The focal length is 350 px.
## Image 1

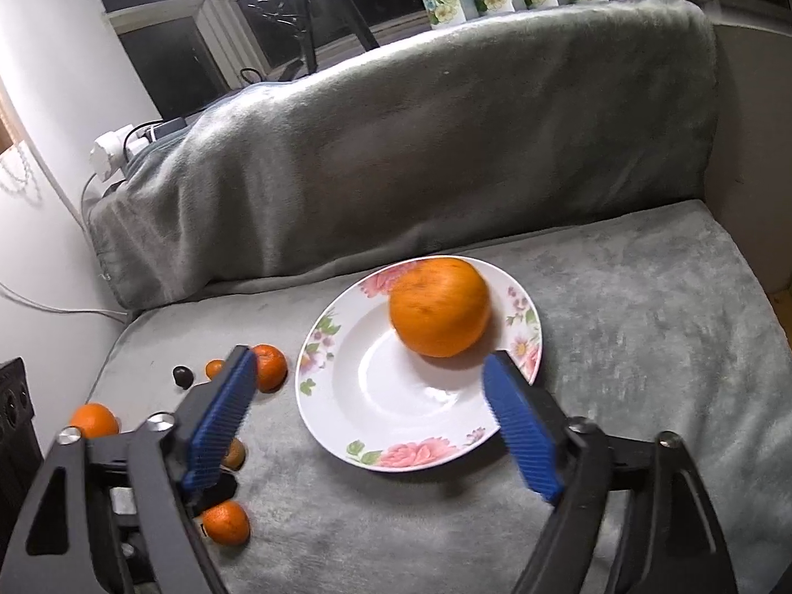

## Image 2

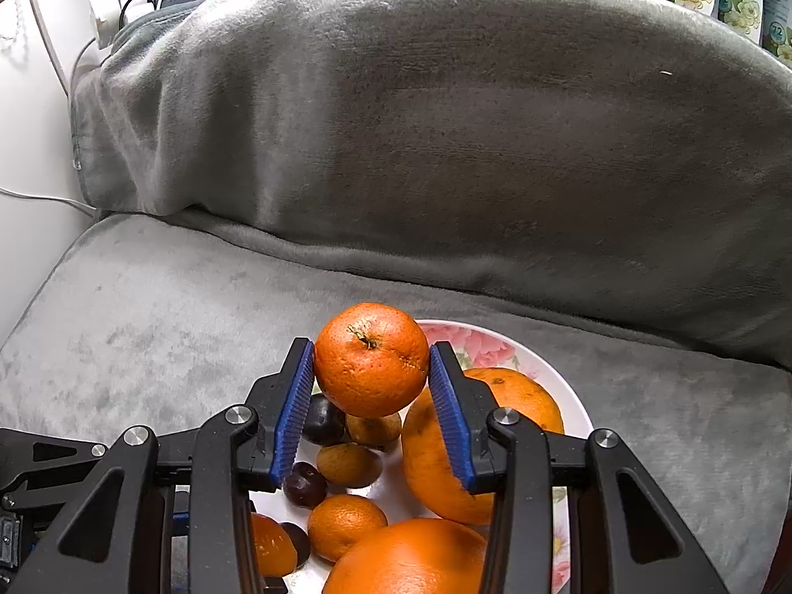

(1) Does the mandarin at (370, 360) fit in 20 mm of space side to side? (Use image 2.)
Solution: No
